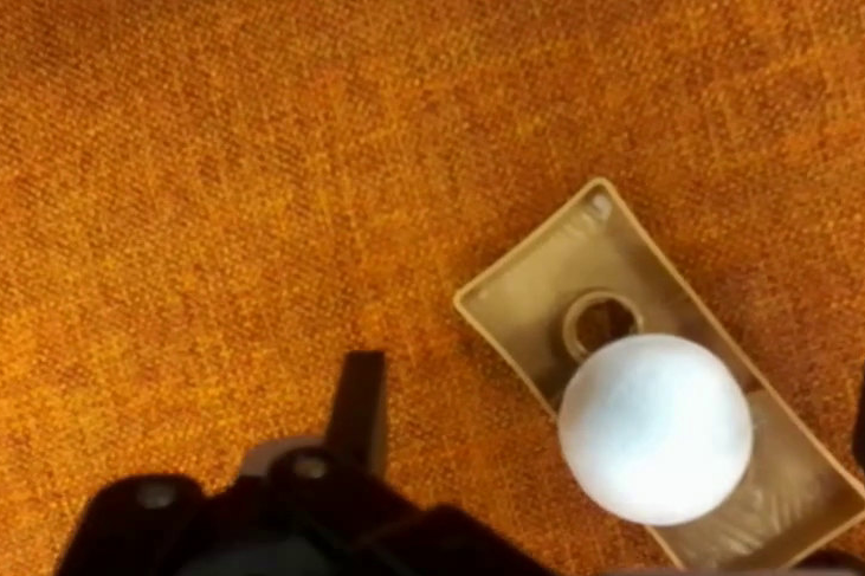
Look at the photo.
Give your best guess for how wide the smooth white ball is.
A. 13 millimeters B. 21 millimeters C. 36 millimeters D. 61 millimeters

C

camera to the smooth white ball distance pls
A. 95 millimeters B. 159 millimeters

B

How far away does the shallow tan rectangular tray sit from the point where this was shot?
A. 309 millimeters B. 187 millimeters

B

